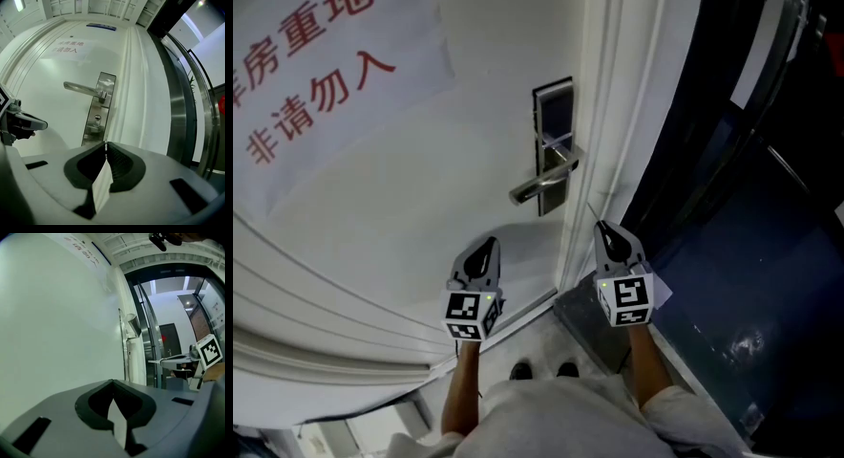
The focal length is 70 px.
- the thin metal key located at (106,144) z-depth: 10.2 centimeters
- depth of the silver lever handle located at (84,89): 16.7 centimeters
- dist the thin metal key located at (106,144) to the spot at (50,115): 24.4 centimeters
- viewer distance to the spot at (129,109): 22.3 centimeters
